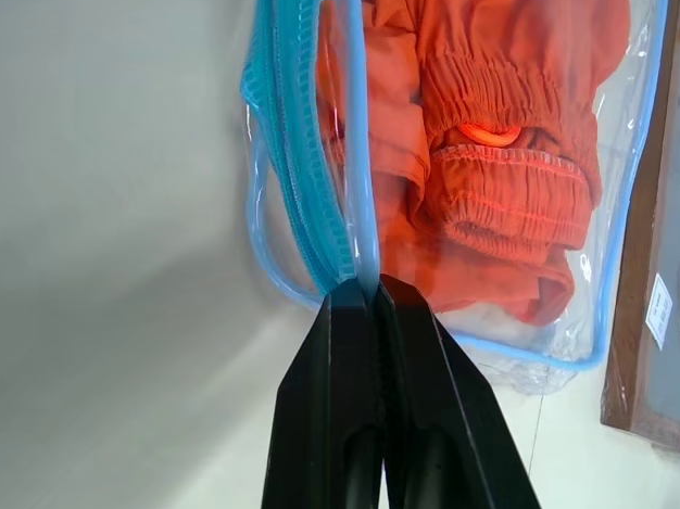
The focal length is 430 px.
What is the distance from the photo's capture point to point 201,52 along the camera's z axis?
0.462ft

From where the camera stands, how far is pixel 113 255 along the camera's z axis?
0.395ft

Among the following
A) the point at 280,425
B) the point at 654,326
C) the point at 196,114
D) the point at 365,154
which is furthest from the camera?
the point at 654,326

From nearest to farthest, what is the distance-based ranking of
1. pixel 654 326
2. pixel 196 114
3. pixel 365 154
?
pixel 365 154 < pixel 196 114 < pixel 654 326

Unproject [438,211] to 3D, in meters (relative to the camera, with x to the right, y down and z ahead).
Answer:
(0.033, -0.014, 0.144)

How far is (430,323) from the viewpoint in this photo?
72mm

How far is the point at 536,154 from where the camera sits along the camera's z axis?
149mm

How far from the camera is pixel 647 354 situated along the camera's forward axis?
0.346 metres

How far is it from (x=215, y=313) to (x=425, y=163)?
0.274ft

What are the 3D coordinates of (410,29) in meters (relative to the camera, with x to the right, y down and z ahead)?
(0.023, -0.075, 0.141)

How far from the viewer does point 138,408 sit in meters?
0.124

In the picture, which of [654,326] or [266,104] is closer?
[266,104]

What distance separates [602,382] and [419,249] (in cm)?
26.1

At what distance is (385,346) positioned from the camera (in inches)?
2.94

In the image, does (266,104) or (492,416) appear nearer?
(492,416)

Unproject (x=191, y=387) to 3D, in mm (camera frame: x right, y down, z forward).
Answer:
(-47, 42, 133)

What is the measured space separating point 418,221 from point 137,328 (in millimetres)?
95

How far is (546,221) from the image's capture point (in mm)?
155

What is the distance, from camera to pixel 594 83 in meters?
0.176

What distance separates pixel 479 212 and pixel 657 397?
33.7cm

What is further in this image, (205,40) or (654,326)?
(654,326)

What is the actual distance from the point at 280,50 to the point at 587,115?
5.21 inches
